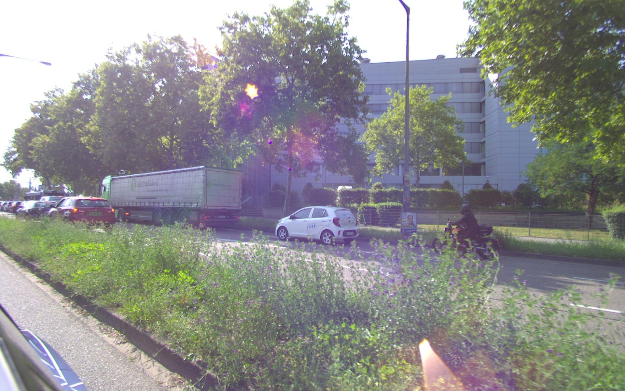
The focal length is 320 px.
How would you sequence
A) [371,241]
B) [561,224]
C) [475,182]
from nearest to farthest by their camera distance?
[371,241], [561,224], [475,182]

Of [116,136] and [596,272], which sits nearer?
[596,272]

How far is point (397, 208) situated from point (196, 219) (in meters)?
14.7

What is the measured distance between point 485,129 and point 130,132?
55.7m

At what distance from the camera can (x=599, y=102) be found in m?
12.3

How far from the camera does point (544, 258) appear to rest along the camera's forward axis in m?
9.98

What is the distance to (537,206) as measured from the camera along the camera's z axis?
29.5 metres

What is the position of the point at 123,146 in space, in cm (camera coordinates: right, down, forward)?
(-1699, -434, 3003)

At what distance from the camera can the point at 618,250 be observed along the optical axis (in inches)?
398

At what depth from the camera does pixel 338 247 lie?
11788mm

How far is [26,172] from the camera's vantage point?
181ft

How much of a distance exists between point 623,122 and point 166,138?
3059 cm

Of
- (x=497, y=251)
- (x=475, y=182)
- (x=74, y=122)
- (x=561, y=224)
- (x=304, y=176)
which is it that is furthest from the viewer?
(x=475, y=182)

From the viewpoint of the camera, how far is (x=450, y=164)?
134 feet

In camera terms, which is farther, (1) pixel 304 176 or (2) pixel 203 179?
(1) pixel 304 176

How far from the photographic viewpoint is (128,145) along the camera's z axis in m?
30.2

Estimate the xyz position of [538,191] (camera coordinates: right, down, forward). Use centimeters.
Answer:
(1862, -24, 2623)

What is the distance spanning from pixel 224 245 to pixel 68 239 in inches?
175

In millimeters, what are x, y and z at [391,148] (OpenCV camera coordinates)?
(9278, -4892, 35780)

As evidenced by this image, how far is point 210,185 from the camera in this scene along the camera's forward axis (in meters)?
18.0

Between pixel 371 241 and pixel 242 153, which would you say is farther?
pixel 242 153

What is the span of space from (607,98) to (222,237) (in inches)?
652

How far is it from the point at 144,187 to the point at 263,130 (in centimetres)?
900
